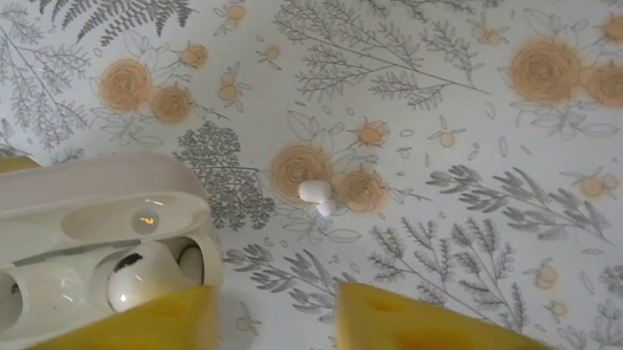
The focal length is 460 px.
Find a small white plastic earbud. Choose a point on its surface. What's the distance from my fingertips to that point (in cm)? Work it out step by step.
Where the fingertips would meet: at (277, 306), depth ~ 9.3 cm
Small white plastic earbud: at (313, 190), depth ~ 29.5 cm
Ahead = object depth - fingertip depth = 29.5 - 9.3 = 20.2 cm
Right of the fingertips ~ 2.6 cm
Down from the fingertips ~ 0.3 cm
Distance = sqrt(ahead**2 + right**2 + down**2) = sqrt(20.2**2 + 2.6**2 + 0.3**2) = 20.4 cm
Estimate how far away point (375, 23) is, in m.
0.32
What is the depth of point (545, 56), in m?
0.30
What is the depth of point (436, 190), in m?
0.30
